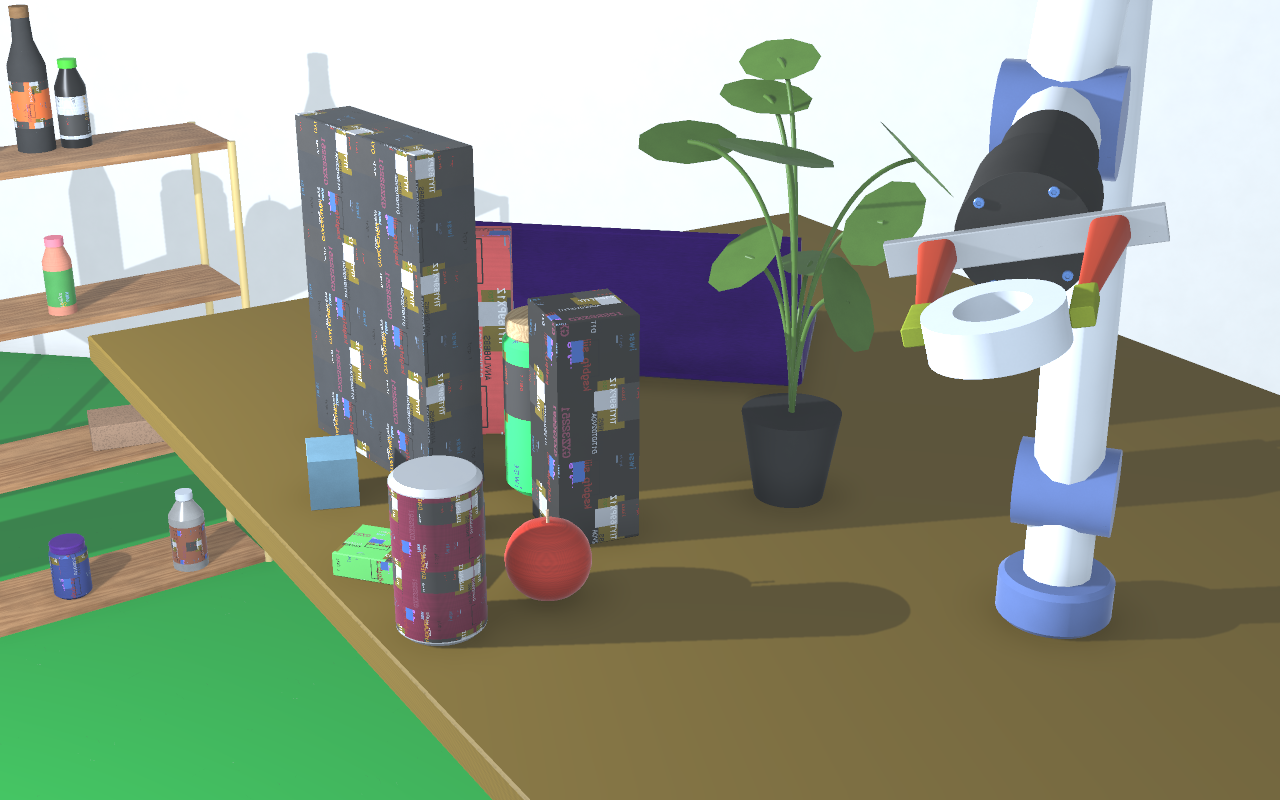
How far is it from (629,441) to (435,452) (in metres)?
0.19

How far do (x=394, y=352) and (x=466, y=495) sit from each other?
28.7 centimetres

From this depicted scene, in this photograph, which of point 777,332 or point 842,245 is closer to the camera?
point 842,245

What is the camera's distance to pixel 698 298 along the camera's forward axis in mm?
1545

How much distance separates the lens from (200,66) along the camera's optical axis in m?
3.71

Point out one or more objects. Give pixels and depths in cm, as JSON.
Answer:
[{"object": "can", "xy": [438, 549], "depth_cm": 112.8}]

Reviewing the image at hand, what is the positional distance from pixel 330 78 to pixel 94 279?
0.81m

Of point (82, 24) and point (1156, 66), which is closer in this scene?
point (1156, 66)

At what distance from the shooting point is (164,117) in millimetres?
3767

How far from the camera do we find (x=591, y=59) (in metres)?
3.55

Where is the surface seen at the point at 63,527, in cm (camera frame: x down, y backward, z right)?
(24.6, -316.6, -111.4)

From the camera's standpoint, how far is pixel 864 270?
6.513 ft

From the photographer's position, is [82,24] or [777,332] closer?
[777,332]

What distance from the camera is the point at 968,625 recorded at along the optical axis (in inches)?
46.86

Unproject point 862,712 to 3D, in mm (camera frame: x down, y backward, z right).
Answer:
(207, -1083, 147)

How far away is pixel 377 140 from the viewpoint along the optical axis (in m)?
1.32

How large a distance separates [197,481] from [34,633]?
0.63 meters

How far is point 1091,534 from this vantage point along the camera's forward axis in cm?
115.4
